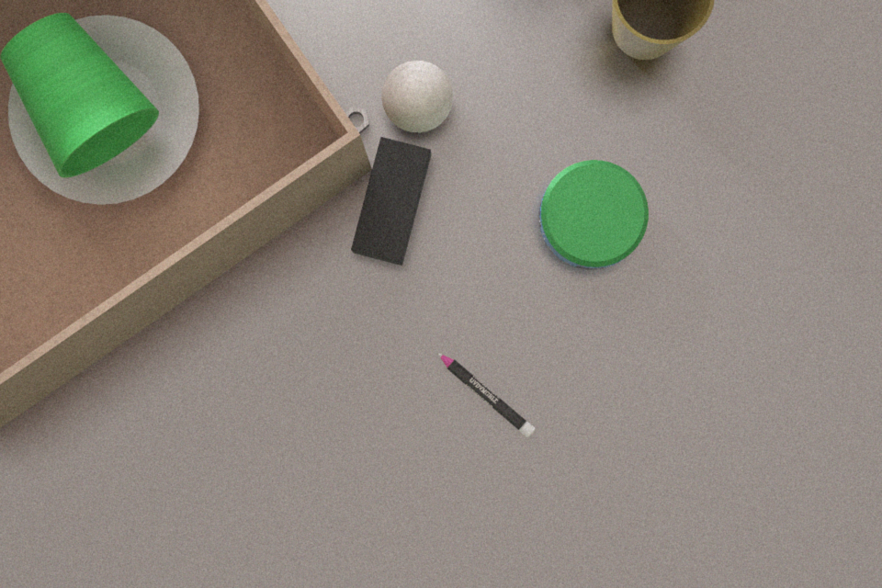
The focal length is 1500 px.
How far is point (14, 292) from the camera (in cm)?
120.5
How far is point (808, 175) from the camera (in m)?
1.211
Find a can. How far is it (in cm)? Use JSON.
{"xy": [593, 214], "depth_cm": 117.5}
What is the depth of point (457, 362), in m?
1.196
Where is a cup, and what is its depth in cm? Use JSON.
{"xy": [75, 95], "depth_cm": 112.3}
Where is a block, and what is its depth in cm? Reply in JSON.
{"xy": [391, 200], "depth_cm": 117.9}
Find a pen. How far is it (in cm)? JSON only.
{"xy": [488, 396], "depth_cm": 119.1}
